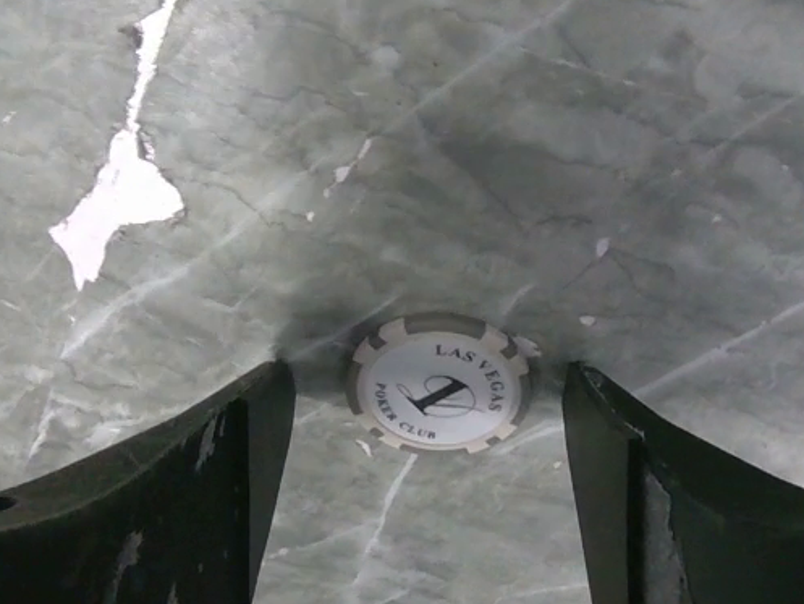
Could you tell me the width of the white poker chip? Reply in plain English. It's about 39 mm across.
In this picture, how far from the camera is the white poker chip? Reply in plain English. Approximately 147 mm.
